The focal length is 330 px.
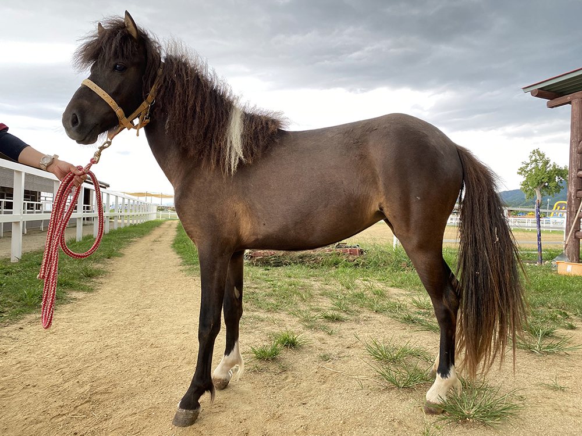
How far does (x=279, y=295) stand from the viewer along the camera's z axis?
4.50 metres

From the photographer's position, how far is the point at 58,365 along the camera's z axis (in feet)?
8.09

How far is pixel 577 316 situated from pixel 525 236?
13.4 metres

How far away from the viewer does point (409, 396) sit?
213 cm

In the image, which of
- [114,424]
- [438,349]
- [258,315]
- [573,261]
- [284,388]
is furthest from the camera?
[573,261]

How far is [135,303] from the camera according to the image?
13.5ft

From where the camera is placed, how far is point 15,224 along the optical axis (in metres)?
5.77

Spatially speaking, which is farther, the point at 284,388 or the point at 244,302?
the point at 244,302

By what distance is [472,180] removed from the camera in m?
2.19

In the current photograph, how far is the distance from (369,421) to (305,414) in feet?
1.19

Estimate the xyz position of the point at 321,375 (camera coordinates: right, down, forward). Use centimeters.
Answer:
(22, 114, 240)

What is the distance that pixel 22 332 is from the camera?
9.81 ft

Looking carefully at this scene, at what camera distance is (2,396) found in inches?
81.0

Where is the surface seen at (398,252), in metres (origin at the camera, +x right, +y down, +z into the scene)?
(2.29, 0.73, 7.09)

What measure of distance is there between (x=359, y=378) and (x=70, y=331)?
8.82 ft

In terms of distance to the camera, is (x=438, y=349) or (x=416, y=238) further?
(x=438, y=349)

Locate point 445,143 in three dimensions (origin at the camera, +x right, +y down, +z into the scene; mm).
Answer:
(1014, -487, 2178)

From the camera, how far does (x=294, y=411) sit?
1.97 m

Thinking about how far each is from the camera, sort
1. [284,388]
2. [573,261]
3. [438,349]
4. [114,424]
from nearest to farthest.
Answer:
1. [114,424]
2. [284,388]
3. [438,349]
4. [573,261]

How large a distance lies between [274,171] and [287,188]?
6.0 inches

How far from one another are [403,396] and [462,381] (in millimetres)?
413

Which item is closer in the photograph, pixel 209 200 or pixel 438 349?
pixel 209 200

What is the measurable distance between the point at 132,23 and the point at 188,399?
2350 millimetres
